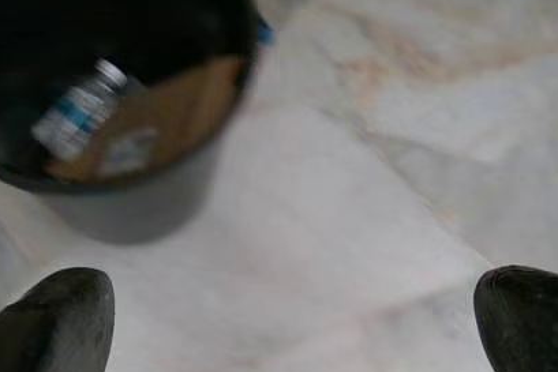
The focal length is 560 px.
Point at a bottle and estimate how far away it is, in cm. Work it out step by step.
Position in the image: (70, 123)
Opposite edges: (49, 149), (122, 72)
Apparent span = sqrt((122 - 49)^2 + (149 - 72)^2) = 106 px
Physical span: about 13.3 cm
Depth = focal length * physical span / apparent span = 560 * 13.3 / 106 = 70.3 cm
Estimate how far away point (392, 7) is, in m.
0.797
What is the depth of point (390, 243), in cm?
71.5
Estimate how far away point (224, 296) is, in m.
0.699
